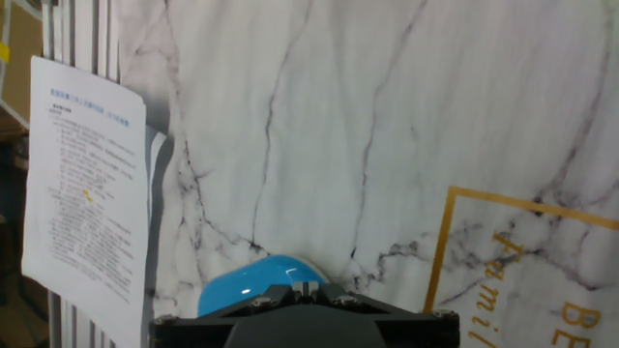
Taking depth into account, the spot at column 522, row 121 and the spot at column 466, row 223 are 7 centimetres apart.
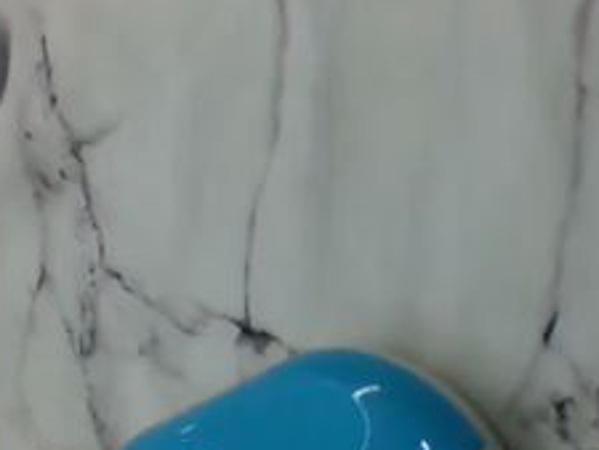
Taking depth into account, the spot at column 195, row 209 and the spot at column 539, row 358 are 11 centimetres apart.
